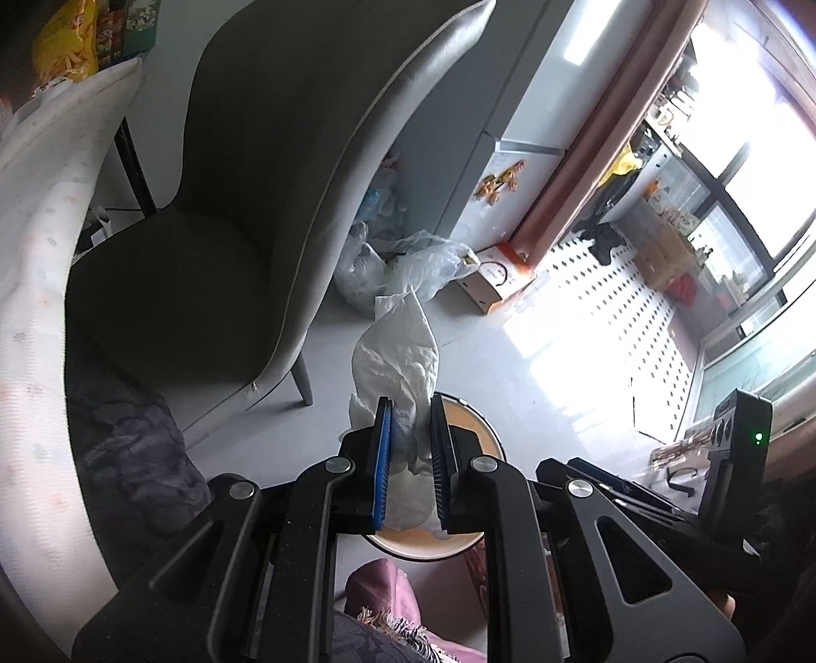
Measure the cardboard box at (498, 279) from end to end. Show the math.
Physical size ≈ 20.4 cm
Endpoints: (476, 254), (514, 297)
Size in pixels = √((514 - 476)² + (297 - 254)²) = 57 px
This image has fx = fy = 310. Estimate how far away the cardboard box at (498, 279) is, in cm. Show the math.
Distance from the camera = focal length × physical size / size in pixels = 310 × 20.4 / 57 = 110.9 cm
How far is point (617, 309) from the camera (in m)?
1.44
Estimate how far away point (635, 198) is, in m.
1.80
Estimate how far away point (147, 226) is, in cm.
39.4
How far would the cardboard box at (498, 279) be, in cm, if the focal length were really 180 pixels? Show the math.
Distance from the camera = focal length × physical size / size in pixels = 180 × 20.4 / 57 = 64.4 cm
